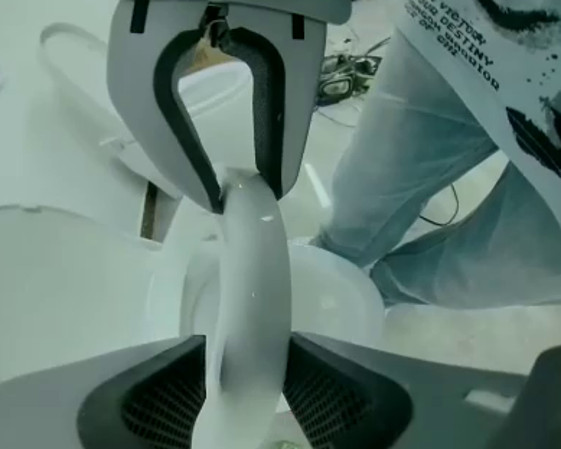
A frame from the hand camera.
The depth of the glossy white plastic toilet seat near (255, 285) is 10.1 cm.
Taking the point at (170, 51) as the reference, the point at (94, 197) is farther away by 64.2 cm.
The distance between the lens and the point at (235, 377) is 9.1 cm.
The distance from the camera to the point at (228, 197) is 11.0 cm.
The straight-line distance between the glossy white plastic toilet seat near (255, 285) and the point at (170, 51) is 11.0 cm.
